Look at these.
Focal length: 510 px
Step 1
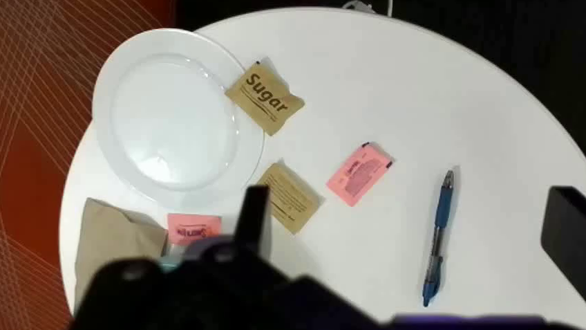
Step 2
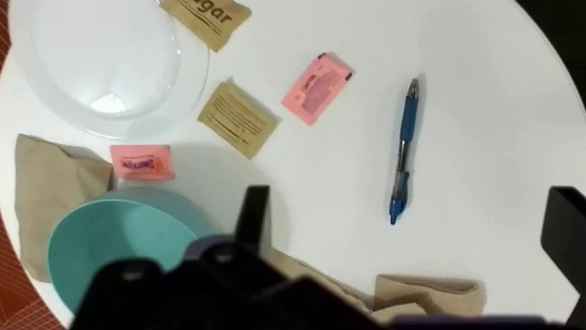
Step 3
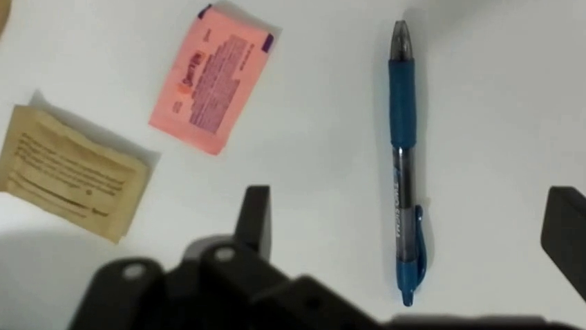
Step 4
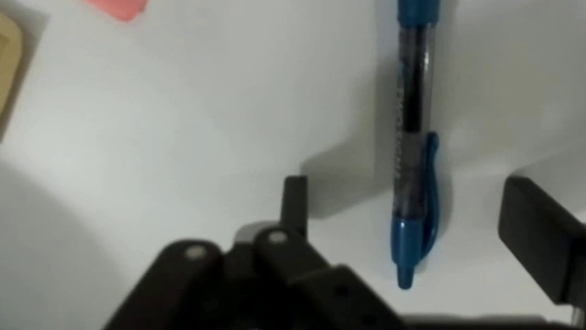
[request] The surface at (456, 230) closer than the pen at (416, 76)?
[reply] no
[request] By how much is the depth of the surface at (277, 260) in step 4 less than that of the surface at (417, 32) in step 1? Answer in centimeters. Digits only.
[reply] 31.6
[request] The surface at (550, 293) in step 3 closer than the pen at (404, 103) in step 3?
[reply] no
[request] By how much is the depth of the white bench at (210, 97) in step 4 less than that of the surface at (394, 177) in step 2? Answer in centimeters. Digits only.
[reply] 30.4
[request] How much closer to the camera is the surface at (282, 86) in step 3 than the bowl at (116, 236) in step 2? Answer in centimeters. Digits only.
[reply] 32.6
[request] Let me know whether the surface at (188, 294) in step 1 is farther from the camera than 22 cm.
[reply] no
